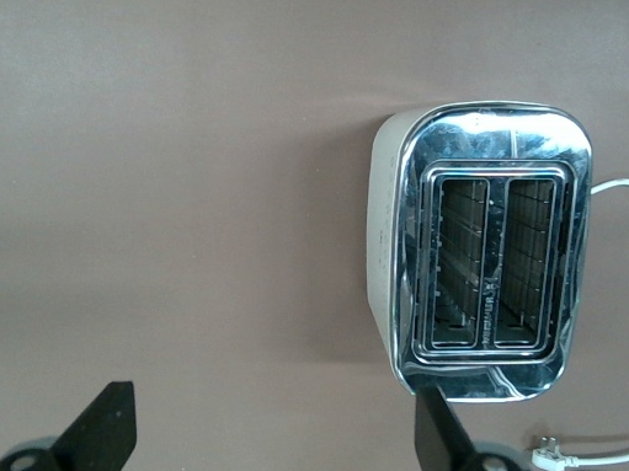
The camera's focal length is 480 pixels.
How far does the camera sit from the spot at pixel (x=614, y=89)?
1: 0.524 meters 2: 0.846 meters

1

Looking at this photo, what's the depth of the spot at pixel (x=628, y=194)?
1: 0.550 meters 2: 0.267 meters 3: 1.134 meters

1

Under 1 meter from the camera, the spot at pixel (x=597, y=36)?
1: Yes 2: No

1

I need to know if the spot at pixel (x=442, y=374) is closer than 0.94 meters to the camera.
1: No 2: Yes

2

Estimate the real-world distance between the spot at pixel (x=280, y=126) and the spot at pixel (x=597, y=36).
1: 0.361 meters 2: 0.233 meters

1

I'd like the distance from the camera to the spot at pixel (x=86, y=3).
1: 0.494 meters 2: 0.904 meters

1

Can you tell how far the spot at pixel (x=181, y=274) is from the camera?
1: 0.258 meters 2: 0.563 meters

2

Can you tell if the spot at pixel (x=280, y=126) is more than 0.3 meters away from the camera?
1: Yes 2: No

1

